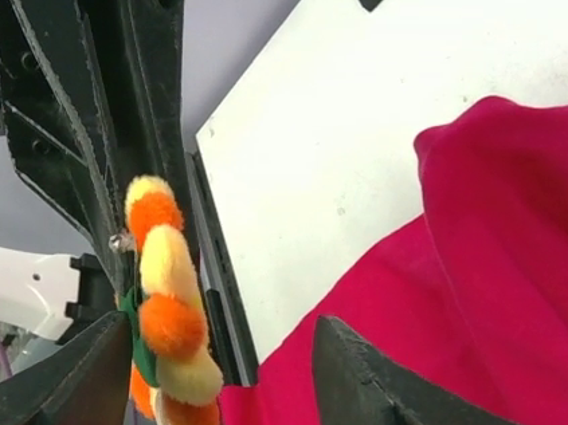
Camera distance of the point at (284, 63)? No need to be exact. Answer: 66 cm
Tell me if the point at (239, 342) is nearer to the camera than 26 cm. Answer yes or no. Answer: no
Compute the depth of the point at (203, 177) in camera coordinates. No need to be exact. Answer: 71 cm
